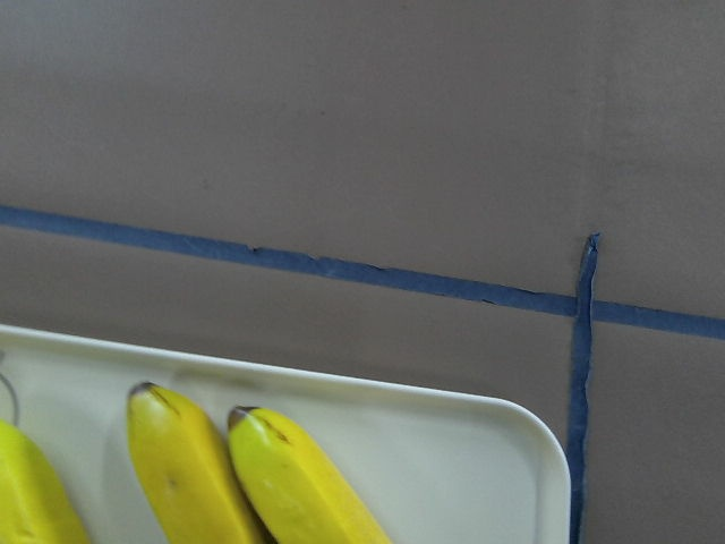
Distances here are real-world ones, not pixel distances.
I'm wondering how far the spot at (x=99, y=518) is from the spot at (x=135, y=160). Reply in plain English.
About 17.3 centimetres apart.
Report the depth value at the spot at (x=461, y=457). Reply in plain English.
Looks like 24.0 centimetres.
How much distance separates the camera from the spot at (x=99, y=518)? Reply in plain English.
Approximately 23.6 centimetres.
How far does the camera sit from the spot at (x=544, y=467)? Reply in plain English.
The camera is 23.6 centimetres from the spot at (x=544, y=467).
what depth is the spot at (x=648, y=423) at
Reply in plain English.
Estimated at 24.7 centimetres.
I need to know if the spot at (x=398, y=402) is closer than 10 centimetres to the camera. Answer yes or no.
no
